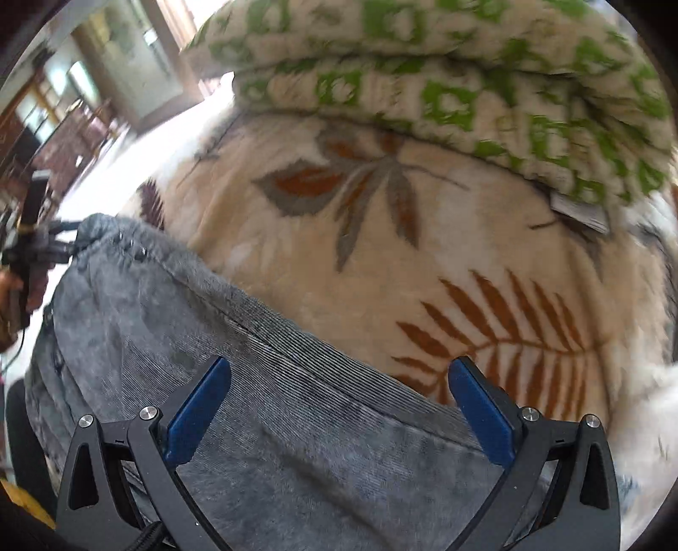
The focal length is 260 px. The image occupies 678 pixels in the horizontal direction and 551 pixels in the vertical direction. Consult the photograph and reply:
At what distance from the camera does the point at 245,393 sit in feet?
0.438

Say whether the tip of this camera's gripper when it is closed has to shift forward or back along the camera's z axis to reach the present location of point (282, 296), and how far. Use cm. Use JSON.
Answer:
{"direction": "forward", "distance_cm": 2.4}

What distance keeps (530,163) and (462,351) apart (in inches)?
5.98

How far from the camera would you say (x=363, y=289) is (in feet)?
0.480

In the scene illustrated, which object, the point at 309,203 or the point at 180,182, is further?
the point at 180,182

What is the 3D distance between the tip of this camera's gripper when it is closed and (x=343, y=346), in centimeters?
0.8

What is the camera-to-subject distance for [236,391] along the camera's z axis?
0.135 metres

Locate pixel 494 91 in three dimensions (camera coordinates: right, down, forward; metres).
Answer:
(0.115, -0.139, 0.124)

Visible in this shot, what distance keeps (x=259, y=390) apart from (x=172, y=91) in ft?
6.893

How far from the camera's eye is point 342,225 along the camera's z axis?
0.539 feet

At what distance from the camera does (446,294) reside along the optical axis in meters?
0.137

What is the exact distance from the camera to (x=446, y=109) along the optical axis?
15.0cm

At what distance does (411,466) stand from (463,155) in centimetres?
21.5

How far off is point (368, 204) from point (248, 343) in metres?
0.116

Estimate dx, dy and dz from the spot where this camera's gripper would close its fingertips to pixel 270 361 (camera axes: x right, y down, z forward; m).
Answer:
(-0.038, 0.007, 0.007)

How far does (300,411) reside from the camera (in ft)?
0.412

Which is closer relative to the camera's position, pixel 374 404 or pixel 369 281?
pixel 374 404

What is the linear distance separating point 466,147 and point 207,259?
0.215m

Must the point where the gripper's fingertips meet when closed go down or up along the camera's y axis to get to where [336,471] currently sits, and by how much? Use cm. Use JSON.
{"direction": "down", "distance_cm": 6.2}

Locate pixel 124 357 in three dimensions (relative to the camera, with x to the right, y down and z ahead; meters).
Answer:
(-0.168, 0.059, 0.149)

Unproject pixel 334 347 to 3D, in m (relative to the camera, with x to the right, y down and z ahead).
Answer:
(-0.001, 0.034, 0.135)

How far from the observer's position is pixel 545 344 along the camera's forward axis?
114mm

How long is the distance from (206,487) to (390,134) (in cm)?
29.5

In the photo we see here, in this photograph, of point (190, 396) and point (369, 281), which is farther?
point (369, 281)

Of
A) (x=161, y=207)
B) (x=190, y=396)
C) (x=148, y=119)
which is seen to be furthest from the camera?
(x=148, y=119)

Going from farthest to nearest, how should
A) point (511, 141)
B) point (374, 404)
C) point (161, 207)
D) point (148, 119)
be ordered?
1. point (148, 119)
2. point (161, 207)
3. point (511, 141)
4. point (374, 404)

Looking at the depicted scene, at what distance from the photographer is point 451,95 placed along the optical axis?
14.2cm
